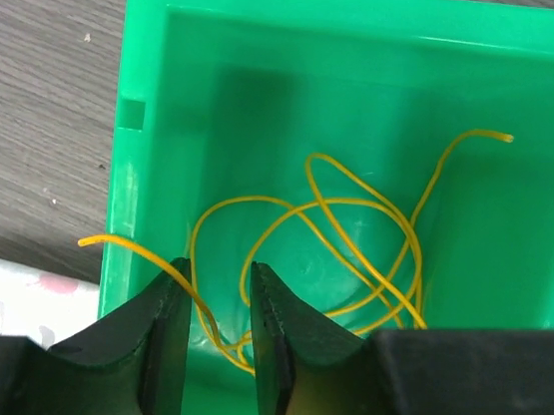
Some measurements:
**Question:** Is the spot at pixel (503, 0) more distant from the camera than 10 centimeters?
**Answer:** yes

